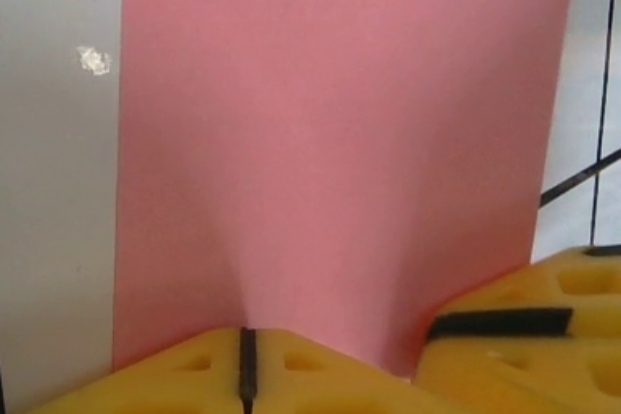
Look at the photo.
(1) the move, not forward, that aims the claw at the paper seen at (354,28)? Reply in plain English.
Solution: In the wrist camera view, aligning the jaws with the paper seen at (354,28) takes a move of 0.018 meters right and 0.040 meters up.
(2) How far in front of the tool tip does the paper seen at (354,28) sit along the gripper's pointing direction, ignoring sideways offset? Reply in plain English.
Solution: Measured along the approach axis, the fingertips are short of the paper seen at (354,28) by 0.035 meters.
